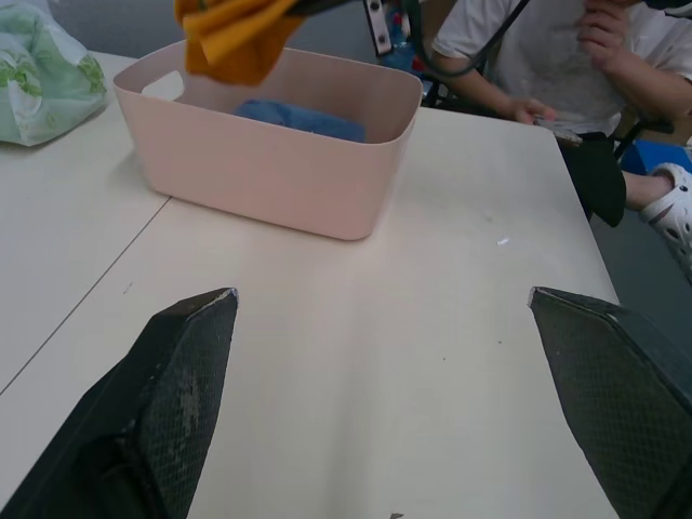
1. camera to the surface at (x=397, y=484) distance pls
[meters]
about 0.221 m
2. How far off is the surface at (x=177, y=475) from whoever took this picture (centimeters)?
about 6.4 cm
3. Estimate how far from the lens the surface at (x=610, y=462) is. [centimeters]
about 7.0 cm
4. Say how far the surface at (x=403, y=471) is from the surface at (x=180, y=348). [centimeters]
about 19.6 cm
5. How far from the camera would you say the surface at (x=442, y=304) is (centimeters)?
about 31.8 cm
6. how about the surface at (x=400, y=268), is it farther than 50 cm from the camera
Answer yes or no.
no
